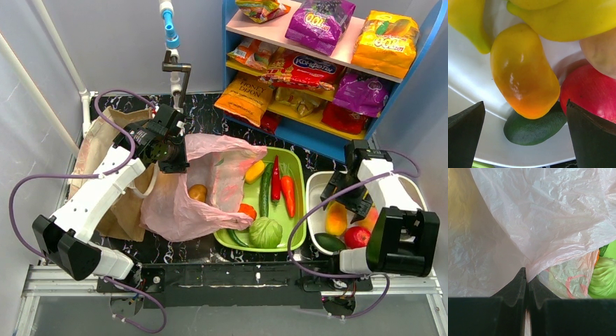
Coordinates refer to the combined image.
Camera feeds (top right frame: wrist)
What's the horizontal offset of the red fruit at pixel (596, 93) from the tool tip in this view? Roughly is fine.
Looks like 7 cm to the right.

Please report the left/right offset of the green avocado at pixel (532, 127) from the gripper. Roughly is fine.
That's 1 cm to the right.

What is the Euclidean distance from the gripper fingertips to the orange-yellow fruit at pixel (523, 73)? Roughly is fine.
Around 3 cm to the orange-yellow fruit at pixel (523, 73).

